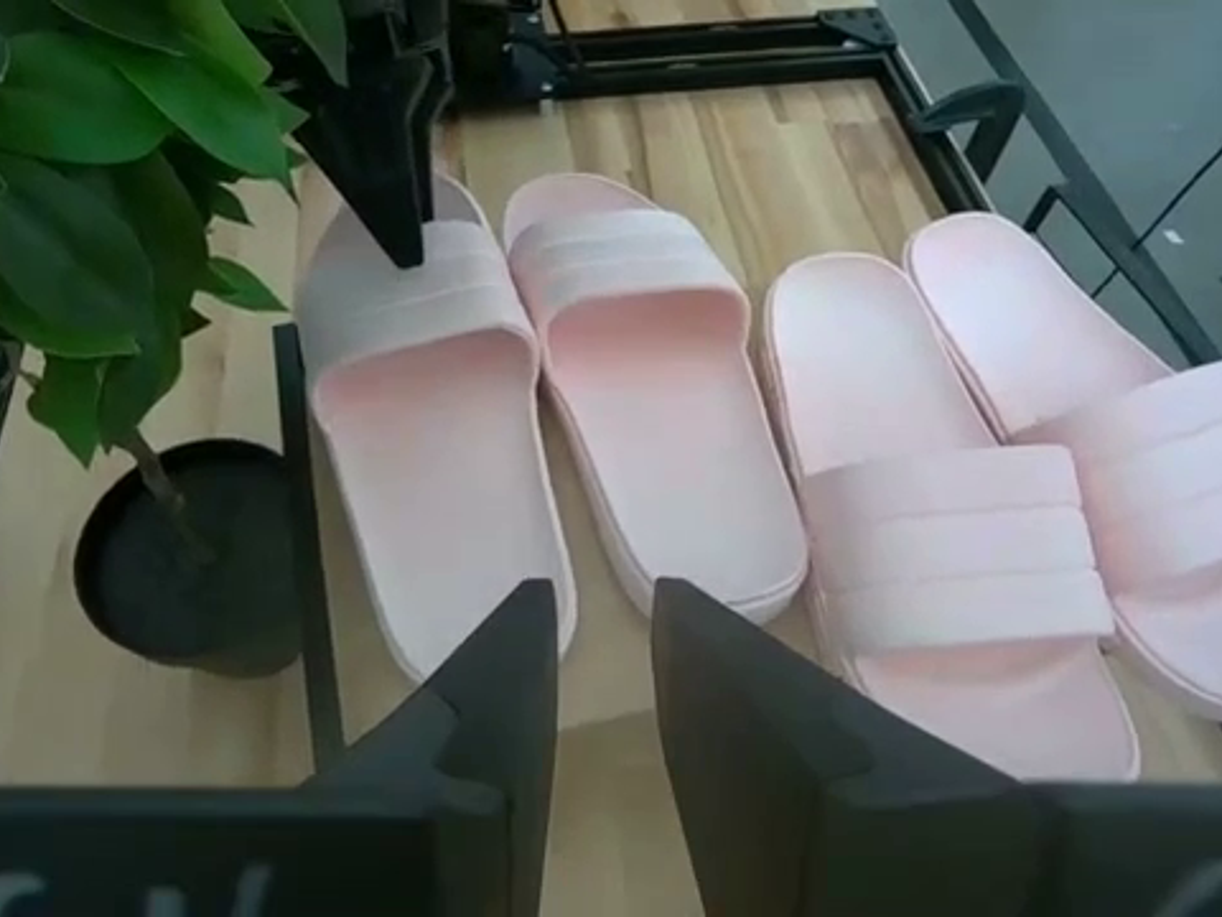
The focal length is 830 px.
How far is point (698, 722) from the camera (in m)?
0.089
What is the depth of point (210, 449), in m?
0.446
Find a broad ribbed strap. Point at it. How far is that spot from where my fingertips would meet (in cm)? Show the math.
Where the fingertips would meet: pixel (615, 604), depth ≈ 10.9 cm
Broad ribbed strap: pixel (1195, 487), depth ≈ 30.8 cm
Ahead = object depth − fingertip depth = 30.8 − 10.9 = 19.9 cm
Right of the fingertips ≈ 23.8 cm
Down from the fingertips ≈ -0.9 cm
Distance = √(ahead² + right² + down²) = √(19.9² + 23.8² + (-0.9)²) = 31.0 cm
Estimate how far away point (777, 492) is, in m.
0.333
